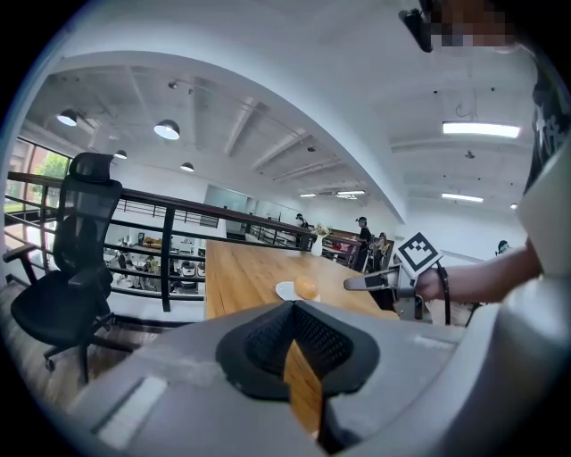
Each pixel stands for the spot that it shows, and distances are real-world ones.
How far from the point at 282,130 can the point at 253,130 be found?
1.027 metres

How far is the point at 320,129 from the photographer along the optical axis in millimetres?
1358

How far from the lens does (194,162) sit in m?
4.938

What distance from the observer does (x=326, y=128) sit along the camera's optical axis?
134.9 centimetres

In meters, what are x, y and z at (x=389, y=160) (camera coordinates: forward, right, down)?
(2.698, 2.578, -1.746)

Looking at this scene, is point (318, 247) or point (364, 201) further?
point (364, 201)

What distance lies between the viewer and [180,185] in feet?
15.736

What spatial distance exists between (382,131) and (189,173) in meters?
6.998

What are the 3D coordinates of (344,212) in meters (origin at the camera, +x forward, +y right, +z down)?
(5.508, 2.479, -0.709)

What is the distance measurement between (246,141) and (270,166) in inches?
66.72

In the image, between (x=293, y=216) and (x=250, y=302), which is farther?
(x=293, y=216)

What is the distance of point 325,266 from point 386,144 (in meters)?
3.529

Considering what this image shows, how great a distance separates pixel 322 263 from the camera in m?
1.000

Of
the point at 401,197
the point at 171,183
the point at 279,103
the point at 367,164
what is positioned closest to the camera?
the point at 279,103

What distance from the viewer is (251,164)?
6.348 m

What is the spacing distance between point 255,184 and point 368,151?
5632mm

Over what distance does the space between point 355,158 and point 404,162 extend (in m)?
2.718

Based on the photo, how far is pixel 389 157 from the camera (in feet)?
8.823

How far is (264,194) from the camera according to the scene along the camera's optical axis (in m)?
6.808

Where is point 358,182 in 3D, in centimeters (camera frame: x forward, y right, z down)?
(468.1, 273.0, -180.3)

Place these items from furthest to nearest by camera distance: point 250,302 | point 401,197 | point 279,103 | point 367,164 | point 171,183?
point 171,183, point 401,197, point 367,164, point 279,103, point 250,302

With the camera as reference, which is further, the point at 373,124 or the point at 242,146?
the point at 242,146

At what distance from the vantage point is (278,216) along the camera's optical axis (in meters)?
6.412
